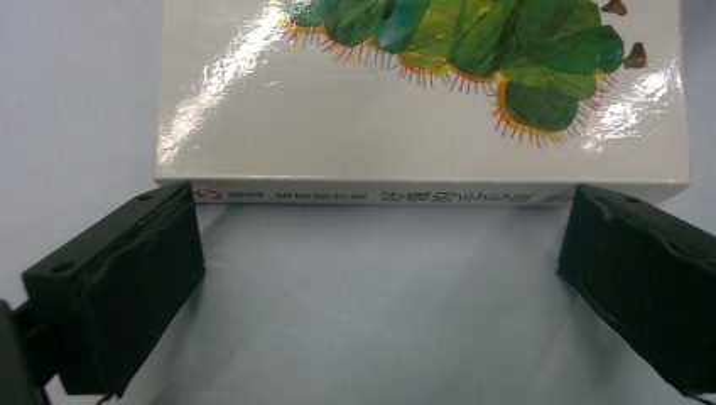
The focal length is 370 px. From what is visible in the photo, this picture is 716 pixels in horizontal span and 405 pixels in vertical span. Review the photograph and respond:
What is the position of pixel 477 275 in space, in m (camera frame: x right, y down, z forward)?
(0.029, 0.018, 0.091)

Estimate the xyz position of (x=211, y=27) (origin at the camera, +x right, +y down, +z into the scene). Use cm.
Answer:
(-3.3, -3.9, 8.2)

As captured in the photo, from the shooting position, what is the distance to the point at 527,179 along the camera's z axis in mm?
77

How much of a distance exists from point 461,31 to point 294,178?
54 millimetres

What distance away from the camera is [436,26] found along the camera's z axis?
0.286ft

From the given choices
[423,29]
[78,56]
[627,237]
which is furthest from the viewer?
[78,56]

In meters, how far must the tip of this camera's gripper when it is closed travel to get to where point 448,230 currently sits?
0.022

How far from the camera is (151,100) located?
0.109 metres

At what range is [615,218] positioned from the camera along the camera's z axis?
68 mm

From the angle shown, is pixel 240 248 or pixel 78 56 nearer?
pixel 240 248

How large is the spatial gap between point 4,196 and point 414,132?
0.108 metres

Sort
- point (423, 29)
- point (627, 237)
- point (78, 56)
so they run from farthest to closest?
point (78, 56) > point (423, 29) > point (627, 237)

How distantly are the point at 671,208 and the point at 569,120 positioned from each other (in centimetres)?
4.3

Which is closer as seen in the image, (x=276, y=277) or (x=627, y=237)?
(x=627, y=237)

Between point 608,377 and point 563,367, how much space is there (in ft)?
0.033

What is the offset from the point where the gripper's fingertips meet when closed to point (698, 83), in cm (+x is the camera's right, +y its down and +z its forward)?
(9.8, -4.0, 0.4)

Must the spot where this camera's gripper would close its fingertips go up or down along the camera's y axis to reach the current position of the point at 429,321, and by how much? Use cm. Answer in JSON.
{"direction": "down", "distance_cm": 2.6}

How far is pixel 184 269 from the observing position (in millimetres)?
75

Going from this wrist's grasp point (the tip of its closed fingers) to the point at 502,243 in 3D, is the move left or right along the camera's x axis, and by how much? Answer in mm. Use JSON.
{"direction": "right", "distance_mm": 27}

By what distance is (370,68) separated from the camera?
8.1 cm

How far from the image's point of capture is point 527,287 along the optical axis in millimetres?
90

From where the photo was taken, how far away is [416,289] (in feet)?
0.293

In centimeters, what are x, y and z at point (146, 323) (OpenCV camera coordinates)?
(-3.7, 2.1, 6.3)

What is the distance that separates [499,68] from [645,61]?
3.2cm

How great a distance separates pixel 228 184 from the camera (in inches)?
3.07

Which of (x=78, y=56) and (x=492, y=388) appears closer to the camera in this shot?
(x=492, y=388)
